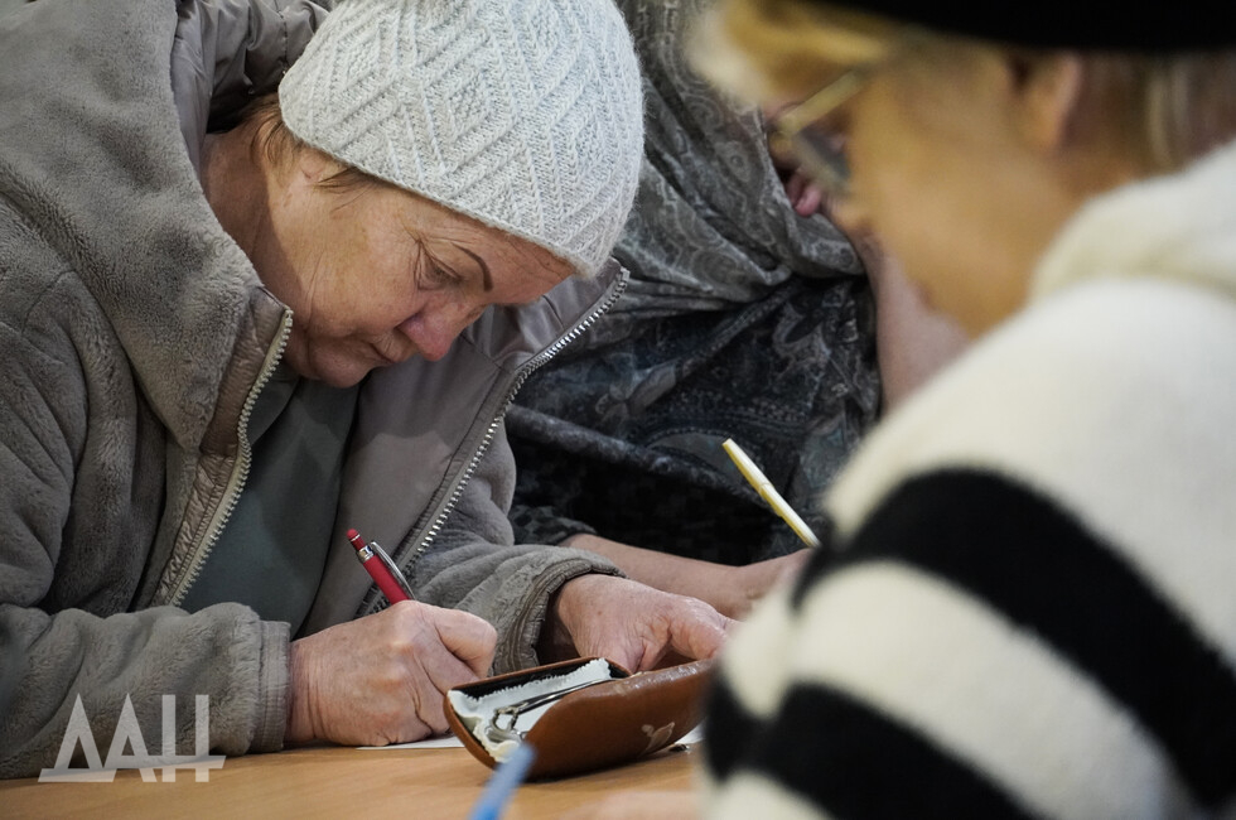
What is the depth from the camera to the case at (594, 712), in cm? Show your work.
Edge pixels: (446, 719), (713, 666)
True span across the view ≈ 16.1 cm
Span in the image = √((713 − 446)² + (719 − 666)²) = 272 px
Focal length ≈ 6010 px
Distance from the camera = focal length × true span ÷ span in the image = 6010 × 16.1 ÷ 272 = 355.7 cm
